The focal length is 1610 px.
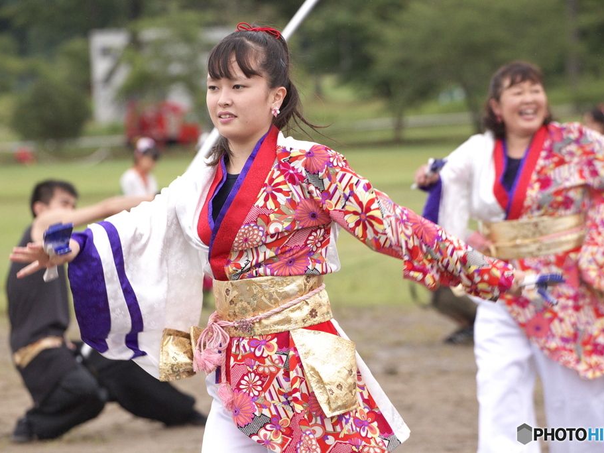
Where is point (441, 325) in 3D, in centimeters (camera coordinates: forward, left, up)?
(1463, -126, -90)

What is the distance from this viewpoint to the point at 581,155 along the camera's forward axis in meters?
7.20

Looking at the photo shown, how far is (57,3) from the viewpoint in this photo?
53.9 meters

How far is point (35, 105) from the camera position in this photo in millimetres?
52702

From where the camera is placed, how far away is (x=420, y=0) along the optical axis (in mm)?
54492

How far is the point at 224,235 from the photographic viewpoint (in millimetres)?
4780

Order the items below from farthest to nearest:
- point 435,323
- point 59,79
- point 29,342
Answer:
point 59,79 → point 435,323 → point 29,342

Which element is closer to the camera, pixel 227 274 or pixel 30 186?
pixel 227 274

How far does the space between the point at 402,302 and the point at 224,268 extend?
11915 millimetres

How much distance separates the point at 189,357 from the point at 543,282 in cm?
118

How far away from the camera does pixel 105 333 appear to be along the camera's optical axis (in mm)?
5274

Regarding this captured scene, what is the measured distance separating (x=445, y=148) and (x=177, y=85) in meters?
19.4

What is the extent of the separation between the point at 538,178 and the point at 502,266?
226 centimetres

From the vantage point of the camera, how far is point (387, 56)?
54.4 metres

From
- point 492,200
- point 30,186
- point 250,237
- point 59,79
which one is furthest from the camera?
point 59,79

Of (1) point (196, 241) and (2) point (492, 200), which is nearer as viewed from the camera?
(1) point (196, 241)

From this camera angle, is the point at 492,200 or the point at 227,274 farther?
the point at 492,200

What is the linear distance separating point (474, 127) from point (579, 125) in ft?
146

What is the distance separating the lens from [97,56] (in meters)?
62.1

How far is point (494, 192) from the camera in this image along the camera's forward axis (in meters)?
7.21

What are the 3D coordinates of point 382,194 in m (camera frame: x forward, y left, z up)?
(4.94, -0.25, 0.10)

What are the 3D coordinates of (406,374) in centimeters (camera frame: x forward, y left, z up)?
(1136, -73, -104)

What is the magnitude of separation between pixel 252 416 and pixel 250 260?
465mm
